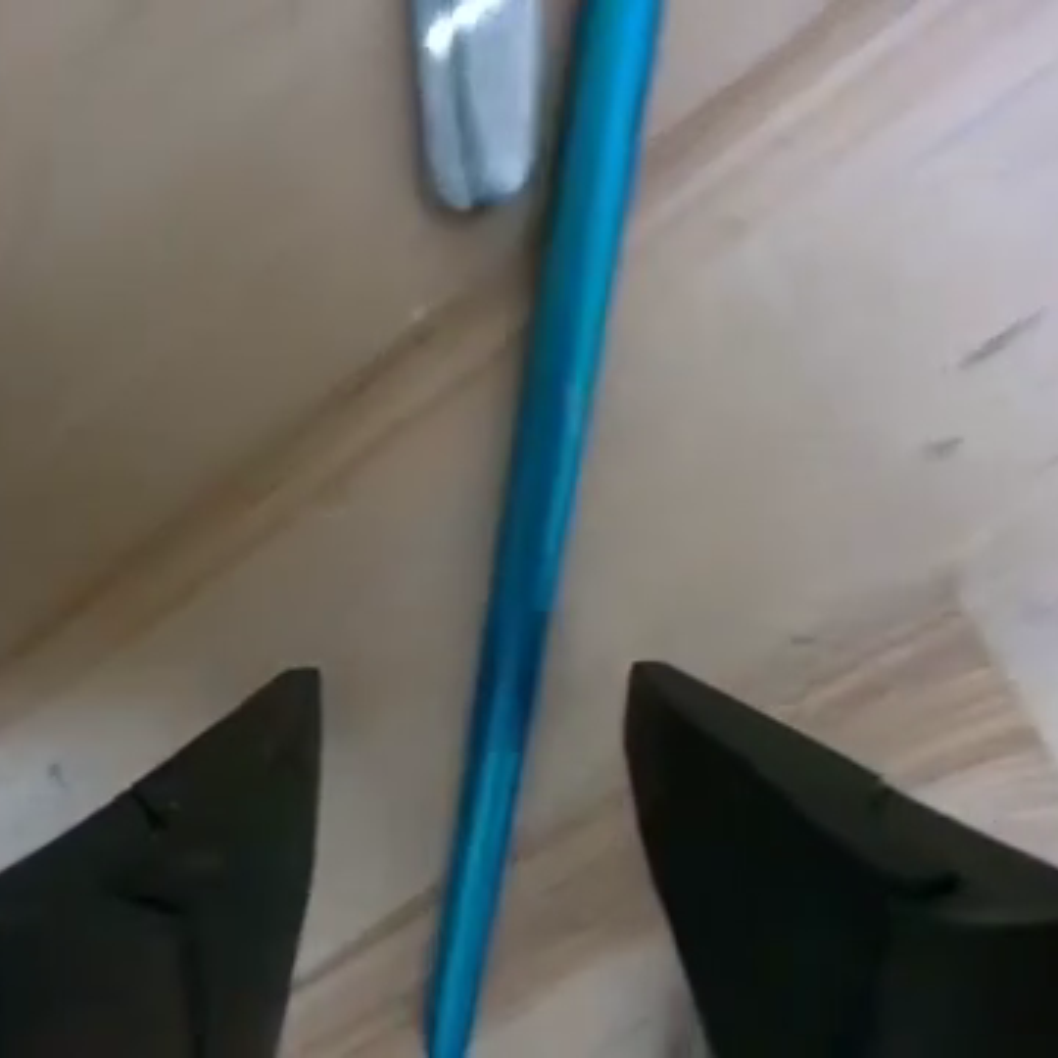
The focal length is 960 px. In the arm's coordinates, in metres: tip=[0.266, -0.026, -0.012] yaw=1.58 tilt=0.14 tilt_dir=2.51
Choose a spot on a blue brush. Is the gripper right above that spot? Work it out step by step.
Blue brush: at (545, 504)
Spot straight below the gripper: (478, 703)
Offset right in the picture: about 0.006 m
Offset up in the picture: about 0.023 m
Picture right, in the arm's axes = (cos(yaw), sin(yaw)) = (cos(1.58), sin(1.58)) = (-0.009, 1.000)
Picture up, in the arm's axes = (-sin(yaw), cos(yaw)) = (-1.000, -0.009)
Move = offset right * picture right + offset up * picture up = 0.006 * (-0.009, 1.000) + 0.023 * (-1.000, -0.009) = (-0.023, 0.006) m
Target = tip + move = (0.266, -0.026) + (-0.023, 0.006) = (0.243, -0.020) m
Distance to move = sqrt((-0.023)^2 + 0.006^2) = 0.024 m
Lined up (within 0.02 m)? 0.024 >= 0.02, so no
